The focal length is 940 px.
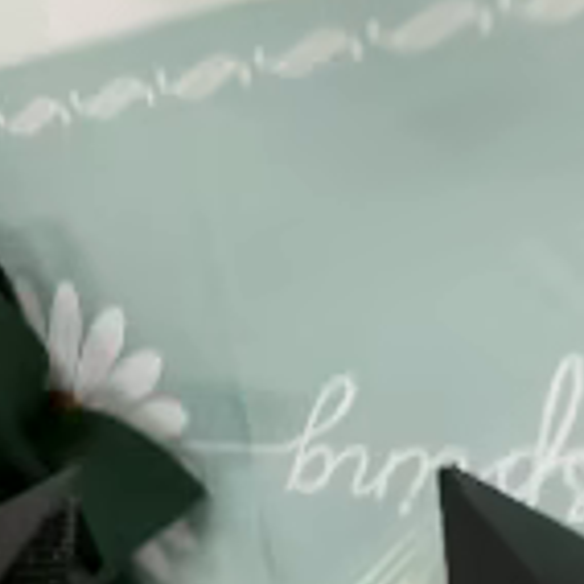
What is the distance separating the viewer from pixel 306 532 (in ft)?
0.98

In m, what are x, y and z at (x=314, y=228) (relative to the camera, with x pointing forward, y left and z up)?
(0.272, -0.006, 0.018)

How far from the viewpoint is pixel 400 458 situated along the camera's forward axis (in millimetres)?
274

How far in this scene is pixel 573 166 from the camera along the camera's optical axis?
0.23 m

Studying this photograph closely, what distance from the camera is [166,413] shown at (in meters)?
0.32

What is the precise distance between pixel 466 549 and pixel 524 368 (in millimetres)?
80

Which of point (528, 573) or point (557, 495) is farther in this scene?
point (557, 495)

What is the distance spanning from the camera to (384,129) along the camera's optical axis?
25.5cm

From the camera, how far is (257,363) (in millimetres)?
293

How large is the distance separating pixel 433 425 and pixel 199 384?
0.08 m

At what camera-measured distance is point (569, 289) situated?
0.24m

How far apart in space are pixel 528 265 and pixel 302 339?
0.07 metres

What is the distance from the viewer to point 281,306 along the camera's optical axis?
28.3 cm

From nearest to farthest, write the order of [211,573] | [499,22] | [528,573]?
1. [528,573]
2. [499,22]
3. [211,573]

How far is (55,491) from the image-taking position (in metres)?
0.18

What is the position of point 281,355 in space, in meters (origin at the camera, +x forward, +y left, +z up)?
(0.287, 0.003, -0.019)

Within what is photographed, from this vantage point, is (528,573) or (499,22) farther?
(499,22)

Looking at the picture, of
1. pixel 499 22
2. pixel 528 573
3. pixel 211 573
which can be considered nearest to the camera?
pixel 528 573

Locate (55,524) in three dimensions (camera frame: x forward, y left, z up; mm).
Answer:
(173, 44, -43)

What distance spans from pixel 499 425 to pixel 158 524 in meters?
0.12

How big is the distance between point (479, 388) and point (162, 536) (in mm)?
137

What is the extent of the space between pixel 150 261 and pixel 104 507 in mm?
81

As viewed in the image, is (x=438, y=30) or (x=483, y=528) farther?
(x=438, y=30)
